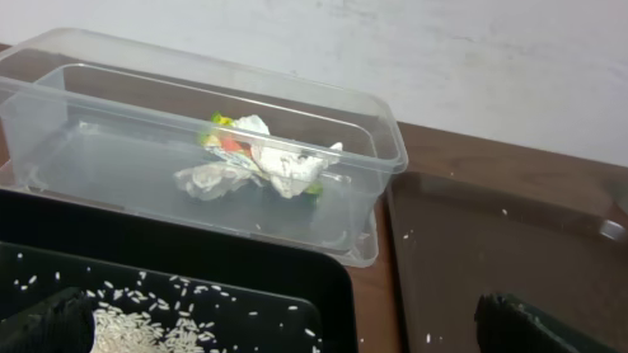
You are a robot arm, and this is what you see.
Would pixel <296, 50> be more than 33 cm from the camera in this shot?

Yes

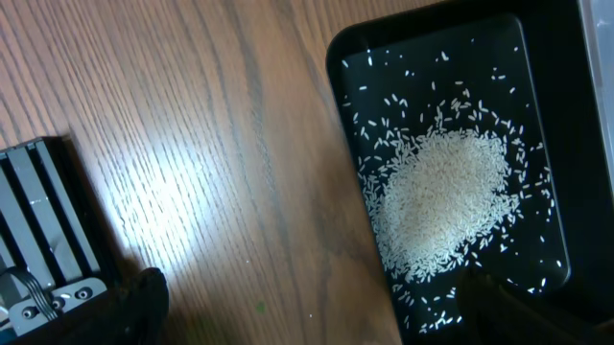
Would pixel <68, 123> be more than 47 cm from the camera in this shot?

No

